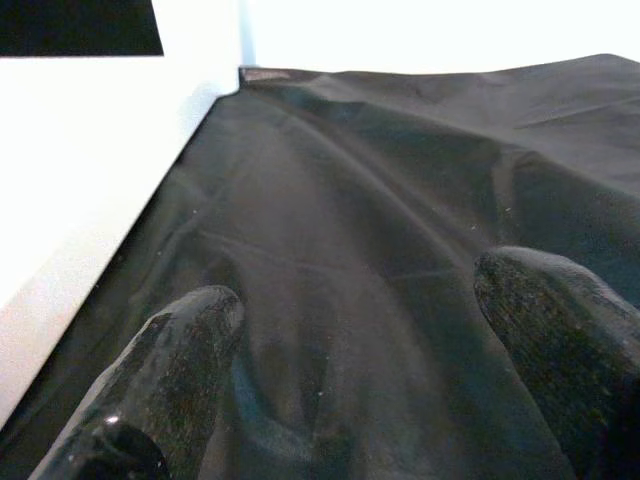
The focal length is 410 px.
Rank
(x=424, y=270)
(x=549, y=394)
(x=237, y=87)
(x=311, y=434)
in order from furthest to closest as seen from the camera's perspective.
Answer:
1. (x=237, y=87)
2. (x=424, y=270)
3. (x=311, y=434)
4. (x=549, y=394)

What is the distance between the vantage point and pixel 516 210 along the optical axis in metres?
0.24

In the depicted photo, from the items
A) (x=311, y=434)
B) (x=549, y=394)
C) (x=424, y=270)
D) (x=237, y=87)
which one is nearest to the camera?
(x=549, y=394)

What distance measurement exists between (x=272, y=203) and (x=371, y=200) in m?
0.06

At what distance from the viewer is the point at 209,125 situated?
37.9cm

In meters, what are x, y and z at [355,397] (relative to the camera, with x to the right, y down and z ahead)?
(0.013, 0.061, 0.153)

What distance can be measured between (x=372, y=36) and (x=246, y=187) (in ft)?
1.11

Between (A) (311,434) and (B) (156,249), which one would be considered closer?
(A) (311,434)

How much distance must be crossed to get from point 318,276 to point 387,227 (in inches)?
2.10

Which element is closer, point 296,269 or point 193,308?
point 193,308

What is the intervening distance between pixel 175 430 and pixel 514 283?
7.1 cm

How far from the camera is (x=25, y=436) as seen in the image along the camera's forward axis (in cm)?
14.0

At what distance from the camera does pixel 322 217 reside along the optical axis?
249 millimetres

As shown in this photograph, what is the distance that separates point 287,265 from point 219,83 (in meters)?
0.29

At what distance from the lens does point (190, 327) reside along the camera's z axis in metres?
0.08

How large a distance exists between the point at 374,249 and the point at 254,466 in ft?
0.41

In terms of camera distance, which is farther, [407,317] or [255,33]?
[255,33]

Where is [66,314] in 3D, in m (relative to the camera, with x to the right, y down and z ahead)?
(-0.108, 0.033, 0.170)

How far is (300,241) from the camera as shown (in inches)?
9.11

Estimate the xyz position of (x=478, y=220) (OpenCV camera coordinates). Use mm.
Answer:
(92, -9, 235)

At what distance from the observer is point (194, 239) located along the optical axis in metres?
0.23

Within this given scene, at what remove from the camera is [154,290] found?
196 mm

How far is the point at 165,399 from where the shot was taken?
0.06m
